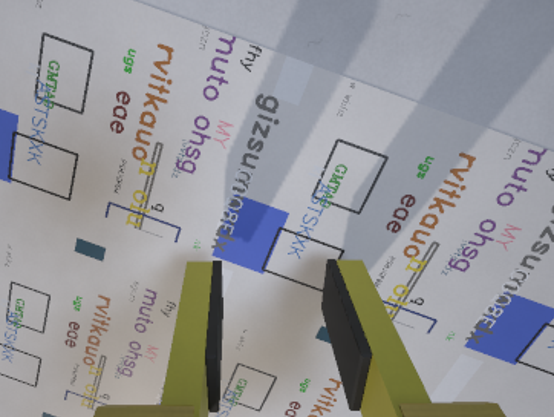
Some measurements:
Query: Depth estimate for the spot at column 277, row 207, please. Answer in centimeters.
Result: 11.0 cm
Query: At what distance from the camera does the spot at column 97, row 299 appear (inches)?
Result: 4.9 in
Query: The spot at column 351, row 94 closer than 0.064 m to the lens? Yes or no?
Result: no
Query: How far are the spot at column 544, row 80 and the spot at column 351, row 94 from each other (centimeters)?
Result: 4.5 cm
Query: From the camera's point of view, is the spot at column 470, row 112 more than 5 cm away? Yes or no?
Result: yes
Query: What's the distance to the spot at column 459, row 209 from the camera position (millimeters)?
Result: 109 mm
